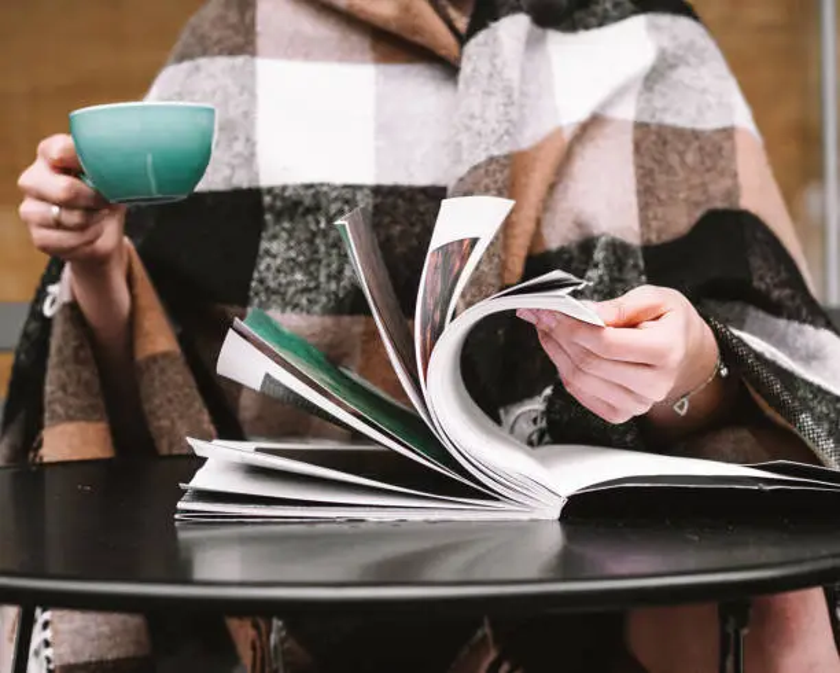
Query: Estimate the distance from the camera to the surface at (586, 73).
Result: 1.44m
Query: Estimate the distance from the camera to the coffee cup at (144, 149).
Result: 1.07m
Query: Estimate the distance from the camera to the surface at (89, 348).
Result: 1.37m
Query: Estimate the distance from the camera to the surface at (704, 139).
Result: 1.42m
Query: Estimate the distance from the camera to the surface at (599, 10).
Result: 1.47m
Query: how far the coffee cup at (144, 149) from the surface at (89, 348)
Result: 0.34m
